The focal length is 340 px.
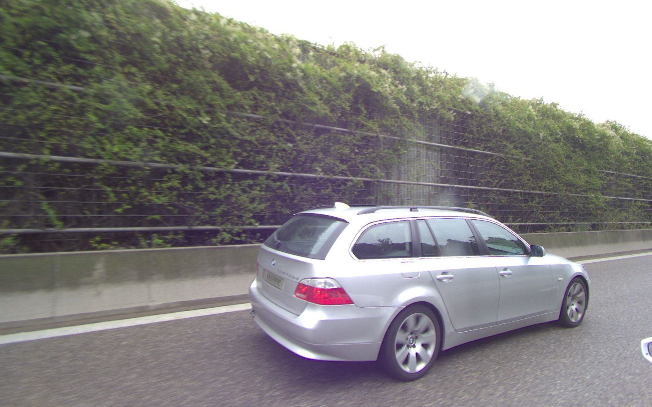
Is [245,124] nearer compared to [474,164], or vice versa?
[245,124]

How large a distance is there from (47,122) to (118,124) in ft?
2.96

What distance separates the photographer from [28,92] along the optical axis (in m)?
4.56

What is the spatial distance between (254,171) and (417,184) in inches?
178

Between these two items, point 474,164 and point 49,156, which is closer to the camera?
point 49,156

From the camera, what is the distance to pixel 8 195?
4847mm

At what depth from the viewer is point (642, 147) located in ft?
48.9

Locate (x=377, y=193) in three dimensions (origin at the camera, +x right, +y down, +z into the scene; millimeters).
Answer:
(1256, -246, 8192)

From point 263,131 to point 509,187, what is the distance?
7971 mm

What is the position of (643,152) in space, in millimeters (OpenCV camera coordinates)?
(14564, -2232, 15394)

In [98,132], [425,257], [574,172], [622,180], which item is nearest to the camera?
[425,257]

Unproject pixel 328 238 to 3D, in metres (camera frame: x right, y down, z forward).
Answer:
(0.02, 0.27, 2.72)

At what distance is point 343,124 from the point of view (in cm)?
767

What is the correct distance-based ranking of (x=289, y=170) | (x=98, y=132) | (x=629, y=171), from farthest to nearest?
(x=629, y=171)
(x=289, y=170)
(x=98, y=132)

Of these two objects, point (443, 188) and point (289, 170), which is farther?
point (443, 188)

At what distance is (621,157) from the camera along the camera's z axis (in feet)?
46.1

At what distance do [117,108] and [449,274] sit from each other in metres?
5.24

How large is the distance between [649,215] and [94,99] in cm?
2027

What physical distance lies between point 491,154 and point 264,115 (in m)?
6.86

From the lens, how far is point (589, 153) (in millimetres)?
12823

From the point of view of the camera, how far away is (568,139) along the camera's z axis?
12037 millimetres

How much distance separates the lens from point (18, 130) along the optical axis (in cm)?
474

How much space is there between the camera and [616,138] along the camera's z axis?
1388cm
